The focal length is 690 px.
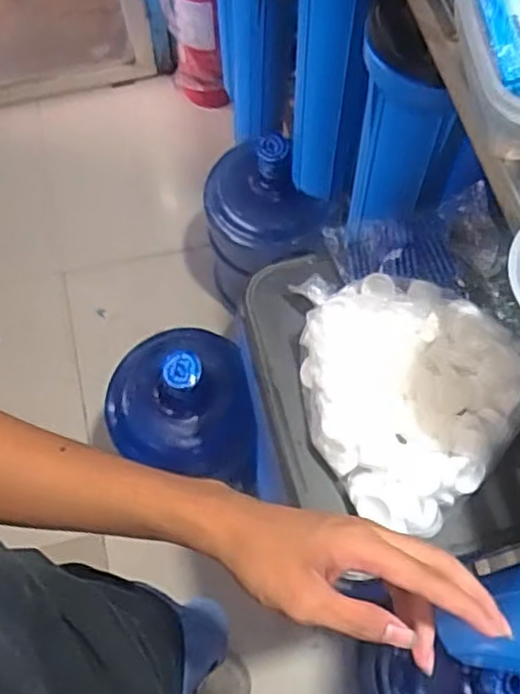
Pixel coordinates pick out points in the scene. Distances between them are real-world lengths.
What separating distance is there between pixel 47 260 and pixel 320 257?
1031 millimetres

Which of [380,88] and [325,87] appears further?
[325,87]

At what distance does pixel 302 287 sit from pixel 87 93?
4.323 ft

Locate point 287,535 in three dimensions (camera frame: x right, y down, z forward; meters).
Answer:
(0.015, 0.105, 0.388)

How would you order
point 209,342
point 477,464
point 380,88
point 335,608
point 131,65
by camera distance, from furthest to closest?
point 131,65 > point 209,342 > point 380,88 > point 477,464 > point 335,608

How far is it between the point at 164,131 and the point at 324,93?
83.9cm

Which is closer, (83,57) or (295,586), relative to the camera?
(295,586)

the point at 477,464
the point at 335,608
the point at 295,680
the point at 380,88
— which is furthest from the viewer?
the point at 295,680

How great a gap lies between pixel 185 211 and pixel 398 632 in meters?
1.407

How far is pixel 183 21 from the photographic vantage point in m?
1.552

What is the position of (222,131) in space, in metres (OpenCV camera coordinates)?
(-0.092, -0.540, 1.740)

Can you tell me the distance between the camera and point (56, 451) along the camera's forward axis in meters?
0.436

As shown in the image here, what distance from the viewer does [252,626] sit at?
4.306ft

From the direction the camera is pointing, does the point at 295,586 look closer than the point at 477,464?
Yes

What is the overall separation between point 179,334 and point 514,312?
0.612 metres

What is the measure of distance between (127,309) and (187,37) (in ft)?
2.086

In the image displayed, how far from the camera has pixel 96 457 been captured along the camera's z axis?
443 mm

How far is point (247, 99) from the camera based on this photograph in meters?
1.608

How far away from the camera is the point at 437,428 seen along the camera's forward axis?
0.592 m

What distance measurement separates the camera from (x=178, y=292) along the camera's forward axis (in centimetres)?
155.2

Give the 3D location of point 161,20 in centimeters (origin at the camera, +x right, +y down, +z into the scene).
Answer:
(-22.4, -74.4, 158.5)

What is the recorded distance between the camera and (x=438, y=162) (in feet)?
2.395

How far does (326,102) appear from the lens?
39.52 inches
